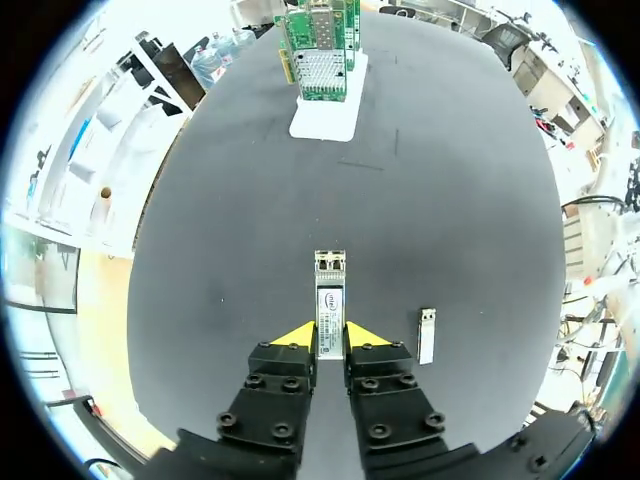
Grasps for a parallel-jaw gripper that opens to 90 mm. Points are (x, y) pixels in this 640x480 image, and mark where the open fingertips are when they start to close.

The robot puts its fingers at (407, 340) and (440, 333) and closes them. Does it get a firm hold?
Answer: Yes

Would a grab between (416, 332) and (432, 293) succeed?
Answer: No

